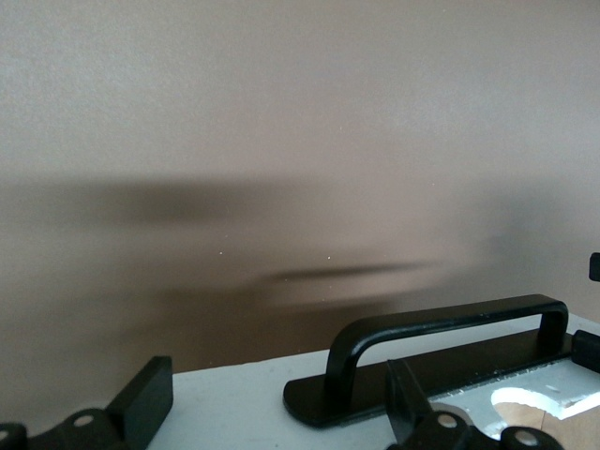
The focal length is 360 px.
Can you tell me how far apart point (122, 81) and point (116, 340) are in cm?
17.9

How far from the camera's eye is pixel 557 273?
0.508 metres

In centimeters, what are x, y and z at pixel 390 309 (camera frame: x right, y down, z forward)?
(9.1, 8.4, 37.9)

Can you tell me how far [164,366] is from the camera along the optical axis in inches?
5.66

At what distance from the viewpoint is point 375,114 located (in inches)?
12.36

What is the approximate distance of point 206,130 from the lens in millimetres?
255

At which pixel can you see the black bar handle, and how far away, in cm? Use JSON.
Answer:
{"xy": [449, 325], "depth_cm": 17.5}

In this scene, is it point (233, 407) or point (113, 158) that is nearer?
point (233, 407)

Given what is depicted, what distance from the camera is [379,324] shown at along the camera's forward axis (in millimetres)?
163

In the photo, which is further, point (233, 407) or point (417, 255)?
point (417, 255)

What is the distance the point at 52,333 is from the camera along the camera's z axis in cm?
24.2

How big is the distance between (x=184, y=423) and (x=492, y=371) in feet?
0.498

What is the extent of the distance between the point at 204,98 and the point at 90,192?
0.320ft

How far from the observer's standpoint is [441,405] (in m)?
0.166

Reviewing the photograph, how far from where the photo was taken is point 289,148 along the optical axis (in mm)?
286

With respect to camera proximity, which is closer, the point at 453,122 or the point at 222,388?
the point at 222,388

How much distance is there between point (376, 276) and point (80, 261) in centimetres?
25.2

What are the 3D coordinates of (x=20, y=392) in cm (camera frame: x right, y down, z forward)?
(-19.0, 10.9, 24.2)
